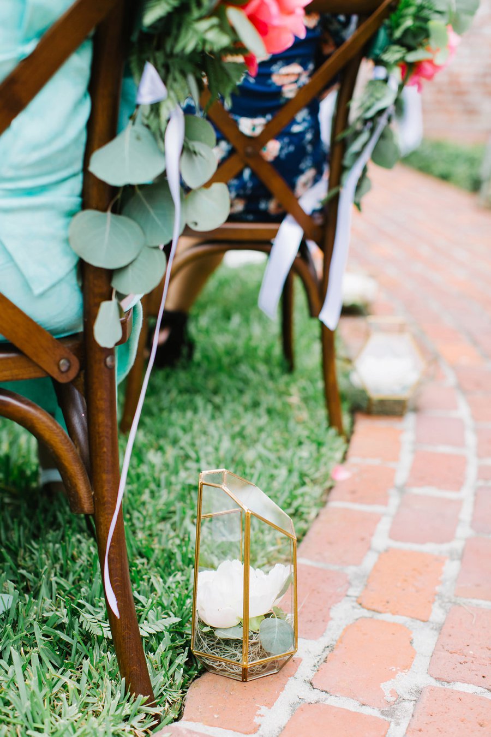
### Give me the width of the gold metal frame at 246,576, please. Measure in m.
0.12 m

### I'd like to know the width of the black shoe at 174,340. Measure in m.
0.09 m

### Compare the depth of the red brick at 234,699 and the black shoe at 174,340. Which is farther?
The black shoe

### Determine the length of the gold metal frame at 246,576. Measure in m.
0.24 m

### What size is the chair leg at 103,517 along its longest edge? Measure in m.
0.39 m

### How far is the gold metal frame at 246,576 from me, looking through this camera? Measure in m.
1.23 m

